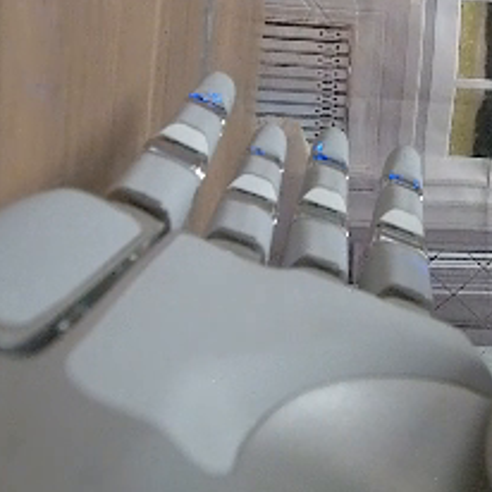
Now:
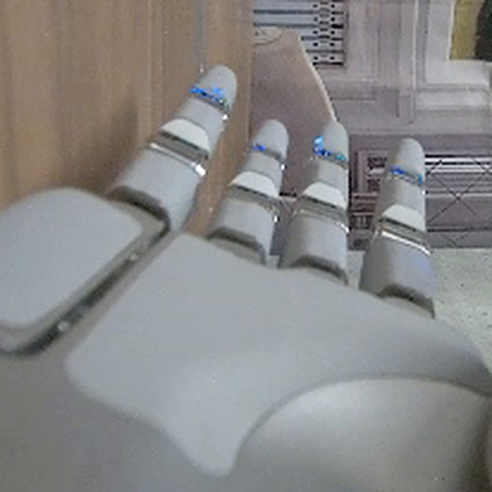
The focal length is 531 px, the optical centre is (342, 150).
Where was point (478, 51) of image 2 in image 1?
[477, 148]
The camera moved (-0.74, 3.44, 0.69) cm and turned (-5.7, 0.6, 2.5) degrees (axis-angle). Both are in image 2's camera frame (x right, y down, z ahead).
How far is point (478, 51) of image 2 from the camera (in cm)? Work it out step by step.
Same point in image 1: (477, 148)
Lens distortion: small, but non-square pixels can throw off triangulation
Estimated depth ≈ 60.4 cm
